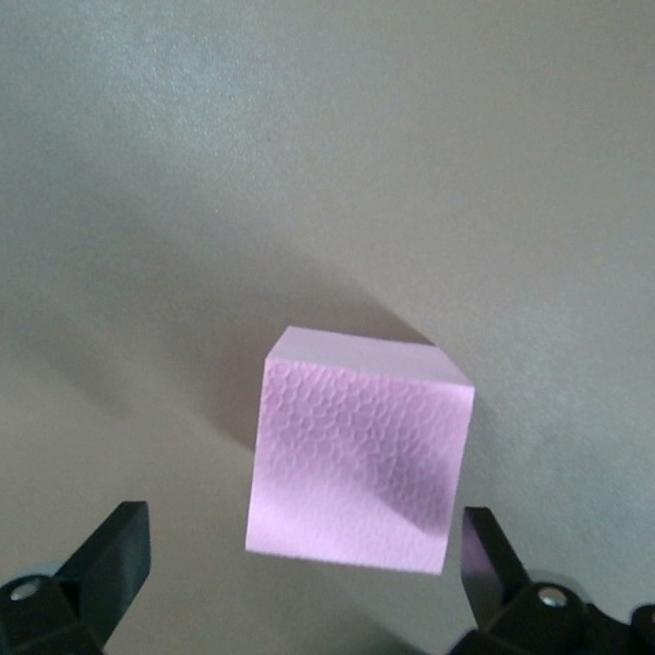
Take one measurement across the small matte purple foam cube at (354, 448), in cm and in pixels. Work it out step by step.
Real size ≈ 6.0 cm
Opposite edges: (257, 437), (460, 462)
Size in pixels = √((460 - 257)² + (462 - 437)²) = 205 px
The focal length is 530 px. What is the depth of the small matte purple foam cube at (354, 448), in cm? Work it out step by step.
Depth = focal length · real size / size in pixels = 530 · 6.0 / 205 = 15.5 cm
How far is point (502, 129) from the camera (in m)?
0.20
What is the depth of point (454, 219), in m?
0.20
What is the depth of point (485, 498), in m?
0.22
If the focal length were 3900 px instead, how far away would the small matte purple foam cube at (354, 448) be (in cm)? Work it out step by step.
Depth = focal length · real size / size in pixels = 3900 · 6.0 / 205 = 114.1 cm
